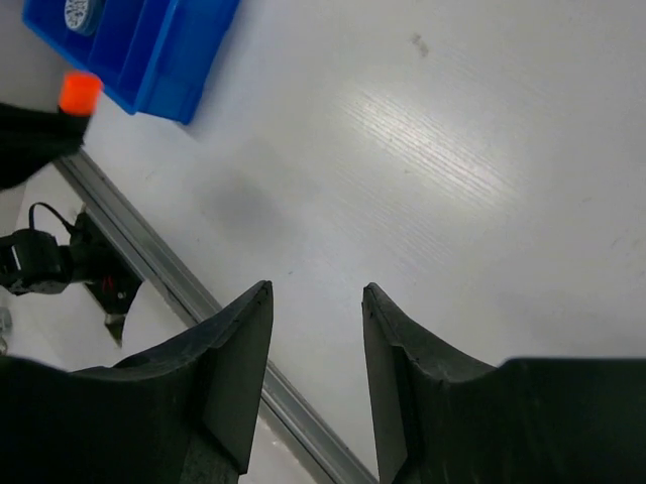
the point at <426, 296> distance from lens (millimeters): 382
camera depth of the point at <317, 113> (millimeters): 439
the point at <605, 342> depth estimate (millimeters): 309
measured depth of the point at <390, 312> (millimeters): 111
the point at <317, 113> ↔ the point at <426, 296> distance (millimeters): 230
